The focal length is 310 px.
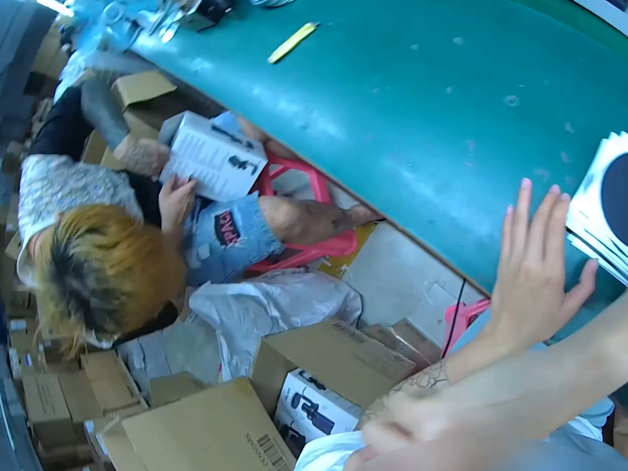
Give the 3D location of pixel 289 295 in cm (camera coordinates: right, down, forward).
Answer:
(-6.8, 15.9, 82.1)

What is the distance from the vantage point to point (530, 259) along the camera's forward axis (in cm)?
21.1

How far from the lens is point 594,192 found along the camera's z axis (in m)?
0.191

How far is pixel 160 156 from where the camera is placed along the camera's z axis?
0.596 m

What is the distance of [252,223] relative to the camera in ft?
2.287

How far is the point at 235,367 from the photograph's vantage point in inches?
29.05

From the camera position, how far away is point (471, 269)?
27.5cm

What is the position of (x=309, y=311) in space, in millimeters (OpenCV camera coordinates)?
(-16, 205, 828)

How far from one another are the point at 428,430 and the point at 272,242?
25.15 inches

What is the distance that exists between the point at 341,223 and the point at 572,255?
0.674 meters

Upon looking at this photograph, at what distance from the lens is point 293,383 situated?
67.7 cm

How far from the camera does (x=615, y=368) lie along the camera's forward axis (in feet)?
0.265

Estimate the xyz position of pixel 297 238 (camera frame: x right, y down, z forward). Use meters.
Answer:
(-0.042, 0.008, 0.771)

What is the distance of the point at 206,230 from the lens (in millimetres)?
732

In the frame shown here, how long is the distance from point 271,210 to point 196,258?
0.742ft
